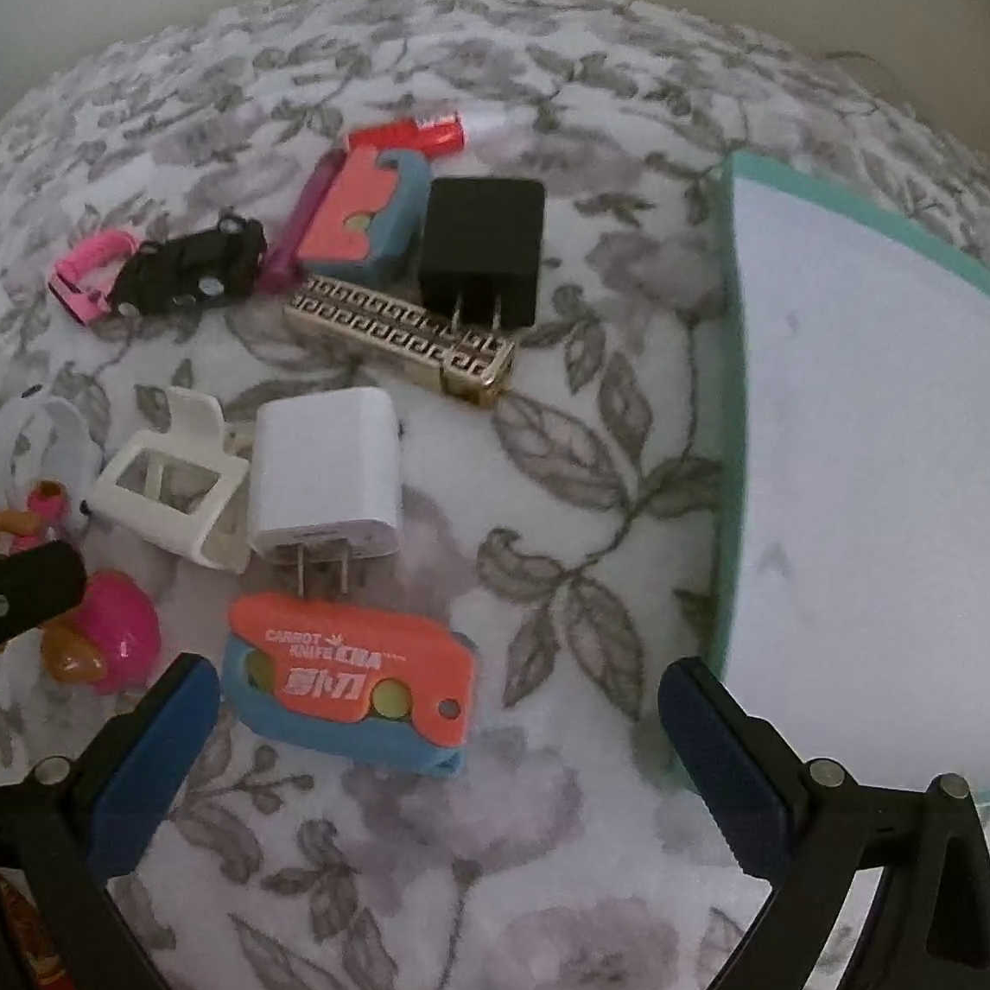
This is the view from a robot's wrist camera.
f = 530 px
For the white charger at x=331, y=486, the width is 4.3 centimeters.
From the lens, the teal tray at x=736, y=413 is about 13.9 centimeters away.
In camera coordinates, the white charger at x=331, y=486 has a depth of 13.9 centimeters.
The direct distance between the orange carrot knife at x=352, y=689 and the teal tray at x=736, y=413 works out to 13.4 centimeters.
